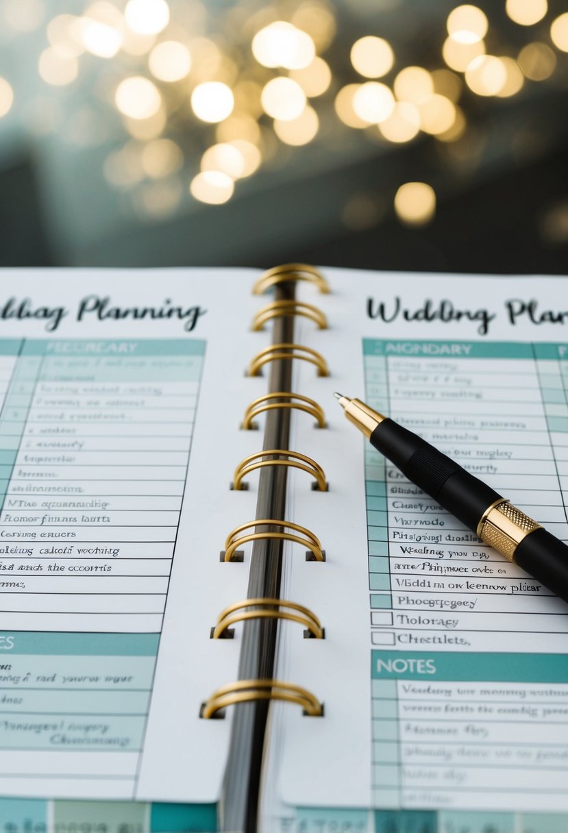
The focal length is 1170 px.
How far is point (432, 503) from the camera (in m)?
0.307
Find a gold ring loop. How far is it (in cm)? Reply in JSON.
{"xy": [261, 694], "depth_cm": 26.7}
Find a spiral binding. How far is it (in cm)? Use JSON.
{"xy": [277, 459], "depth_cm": 30.4}
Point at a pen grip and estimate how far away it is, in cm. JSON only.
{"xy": [435, 473], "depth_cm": 30.1}
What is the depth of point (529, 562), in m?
0.286
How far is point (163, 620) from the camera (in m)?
0.285
